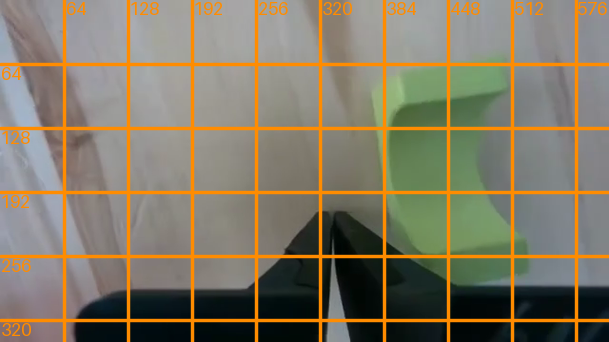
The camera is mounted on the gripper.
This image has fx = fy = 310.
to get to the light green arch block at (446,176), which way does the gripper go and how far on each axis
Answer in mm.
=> Relative to the jaws and in their own frame, the light green arch block at (446,176) is 33 mm right, 22 mm up and 7 mm back.
